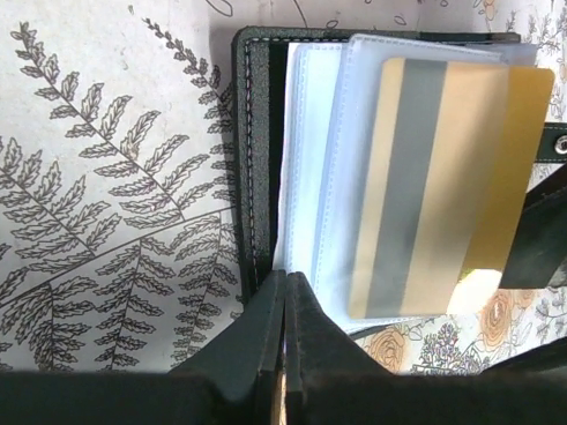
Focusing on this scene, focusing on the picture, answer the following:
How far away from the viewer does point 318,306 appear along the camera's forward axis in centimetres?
11.2

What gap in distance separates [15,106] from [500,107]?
12.4cm

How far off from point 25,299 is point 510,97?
0.14 meters

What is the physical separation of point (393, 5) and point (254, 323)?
0.13 meters

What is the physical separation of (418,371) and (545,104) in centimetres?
12.9

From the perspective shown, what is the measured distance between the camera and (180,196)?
0.13m

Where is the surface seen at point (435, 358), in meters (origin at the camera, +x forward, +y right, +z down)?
(0.230, 0.072, 0.069)

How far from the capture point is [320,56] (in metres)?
0.13

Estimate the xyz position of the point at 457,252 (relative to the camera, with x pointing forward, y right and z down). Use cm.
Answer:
(16.2, 5.8, 1.3)

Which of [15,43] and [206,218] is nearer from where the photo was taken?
[15,43]

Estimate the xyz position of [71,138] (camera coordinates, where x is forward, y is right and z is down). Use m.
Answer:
(0.109, -0.046, -0.016)

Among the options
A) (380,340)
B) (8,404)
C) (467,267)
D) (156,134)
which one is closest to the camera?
(8,404)

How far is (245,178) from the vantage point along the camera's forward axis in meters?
0.14

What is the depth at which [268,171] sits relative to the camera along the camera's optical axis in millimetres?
138

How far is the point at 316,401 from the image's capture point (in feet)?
0.12

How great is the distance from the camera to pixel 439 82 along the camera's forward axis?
135mm

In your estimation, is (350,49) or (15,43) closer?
(15,43)

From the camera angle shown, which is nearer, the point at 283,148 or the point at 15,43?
the point at 15,43

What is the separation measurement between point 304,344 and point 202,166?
0.203 ft

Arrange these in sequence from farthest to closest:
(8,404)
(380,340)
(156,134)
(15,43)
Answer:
(380,340), (156,134), (15,43), (8,404)

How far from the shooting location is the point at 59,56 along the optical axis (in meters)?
0.10

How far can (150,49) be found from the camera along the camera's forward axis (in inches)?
4.68
